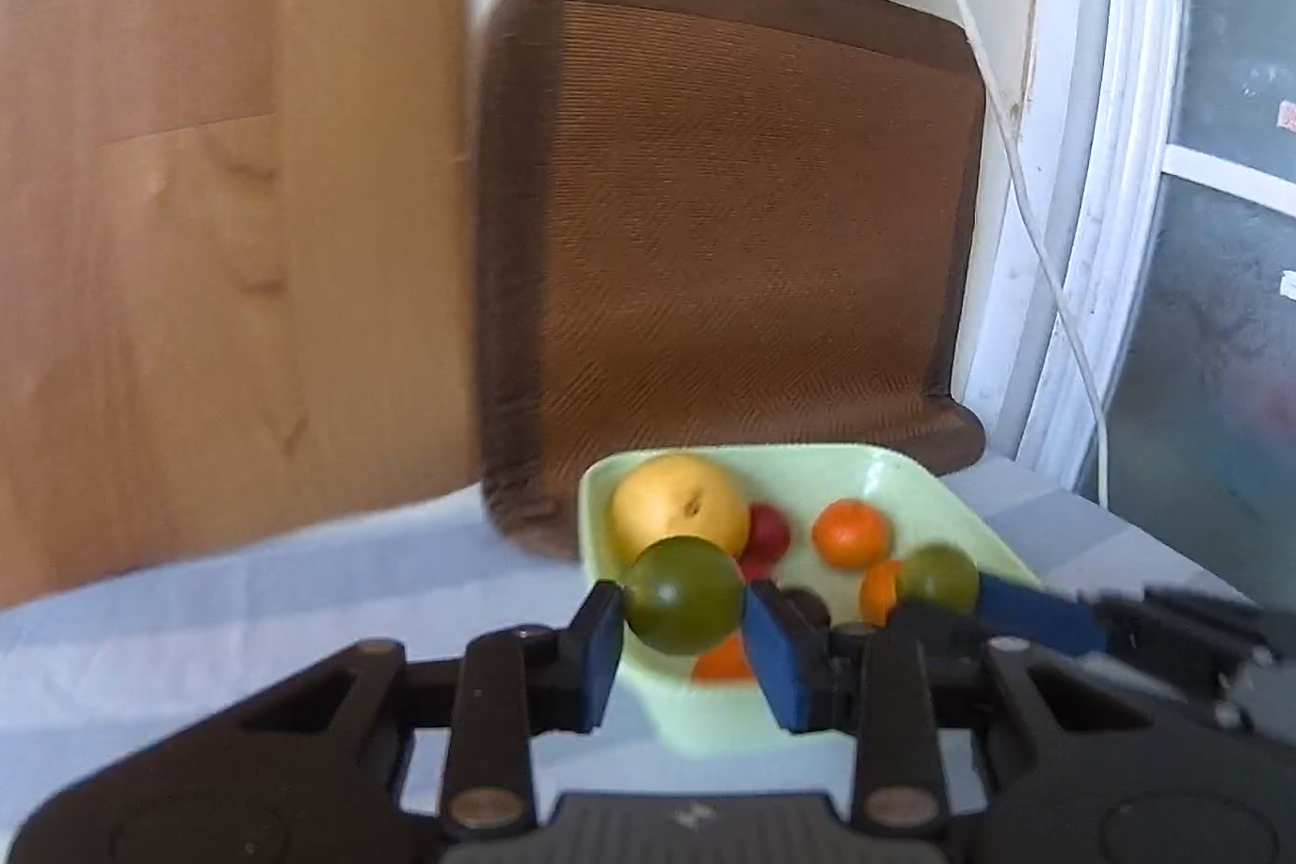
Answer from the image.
Estimate the distance between the camera and the light green basket at column 704, row 719. I need it in m. A rough figure will do. Number only.
=> 0.22
Estimate the distance between the camera and the wooden board at column 197, row 325. I need it in m. A rough figure will do. Number only.
=> 0.27
Estimate the distance between the camera and the brown woven cushion at column 725, row 180. I need it in m. A rough figure will do. Number only.
=> 0.37
